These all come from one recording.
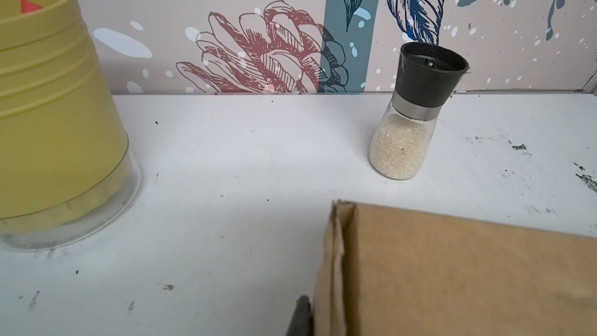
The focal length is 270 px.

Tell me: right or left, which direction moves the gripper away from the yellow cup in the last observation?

right

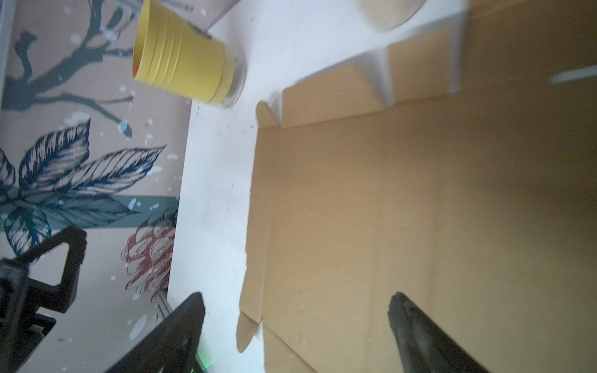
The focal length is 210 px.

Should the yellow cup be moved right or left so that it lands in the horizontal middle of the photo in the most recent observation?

right

